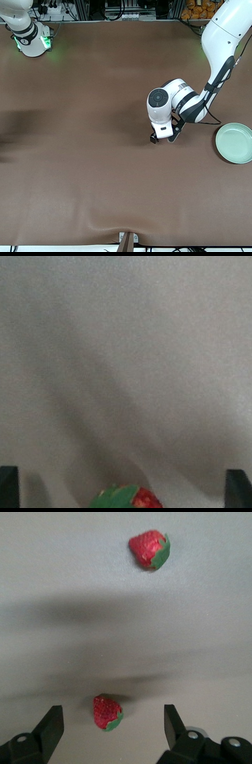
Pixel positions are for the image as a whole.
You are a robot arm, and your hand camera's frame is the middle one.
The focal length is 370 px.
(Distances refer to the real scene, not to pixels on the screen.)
**Question:** how far apart the point at (47, 384) and the point at (80, 419)
Reply in plain English.
**Answer:** The distance separating the point at (47, 384) and the point at (80, 419) is roughly 2.1 cm.

**Question:** Estimate how far from the lens the point at (47, 384) is. Reply in plain English.
**Answer:** The camera depth at the point at (47, 384) is 16.0 cm.

**Question:** Along the viewing direction, how far away is the point at (244, 325)? Reply in plain English.
**Answer:** The point at (244, 325) sits 14.8 cm from the camera.

**Question:** In three-dimensional space, how far apart are the point at (94, 365) and the point at (244, 325)? Reply in plain English.
**Answer:** The real-world distance between the point at (94, 365) and the point at (244, 325) is approximately 6.5 cm.

**Question:** Tell me how far into the scene the point at (80, 419) sits, measured from the camera. Reply in plain English.
**Answer:** Along the camera's viewing axis, the point at (80, 419) is 16.0 cm out.

**Question:** what depth is the point at (173, 329) at
Reply in plain English.
**Answer:** The distance between the camera and the point at (173, 329) comes out to 15.2 cm.

